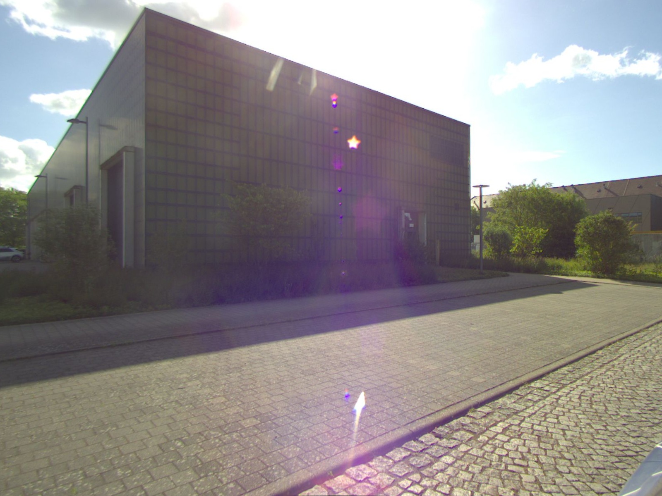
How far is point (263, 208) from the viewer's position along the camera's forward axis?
45.1 ft

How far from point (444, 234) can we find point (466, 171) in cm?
530

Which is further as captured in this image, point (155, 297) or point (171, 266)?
point (171, 266)

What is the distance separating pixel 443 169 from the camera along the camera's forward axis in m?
28.2

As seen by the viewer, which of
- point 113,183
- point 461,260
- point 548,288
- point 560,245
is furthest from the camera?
point 560,245

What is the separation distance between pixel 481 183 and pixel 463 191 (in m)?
10.6

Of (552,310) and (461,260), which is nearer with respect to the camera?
(552,310)

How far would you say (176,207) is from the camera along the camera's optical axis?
54.6 ft

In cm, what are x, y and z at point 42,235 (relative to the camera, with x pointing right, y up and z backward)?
(-712, 29, -1030)

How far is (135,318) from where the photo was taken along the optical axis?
824 centimetres

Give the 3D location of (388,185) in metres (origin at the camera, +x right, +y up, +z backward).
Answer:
(3.51, 3.65, -24.75)

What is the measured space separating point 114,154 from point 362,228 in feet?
41.6

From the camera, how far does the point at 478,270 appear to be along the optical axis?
19.5 m

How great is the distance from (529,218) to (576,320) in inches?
1163

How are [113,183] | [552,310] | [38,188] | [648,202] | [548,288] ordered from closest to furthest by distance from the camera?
[552,310] < [548,288] < [113,183] < [38,188] < [648,202]

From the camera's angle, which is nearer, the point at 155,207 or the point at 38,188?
the point at 155,207

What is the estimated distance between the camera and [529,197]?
34.5 meters

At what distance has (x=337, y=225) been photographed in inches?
874

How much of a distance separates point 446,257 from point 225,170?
14688 millimetres

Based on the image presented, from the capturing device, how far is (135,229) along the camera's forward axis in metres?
16.8

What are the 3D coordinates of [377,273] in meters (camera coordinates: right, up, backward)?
(1.64, -0.86, -14.40)

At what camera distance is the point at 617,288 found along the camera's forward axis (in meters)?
14.4

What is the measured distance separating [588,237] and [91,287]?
20931 mm
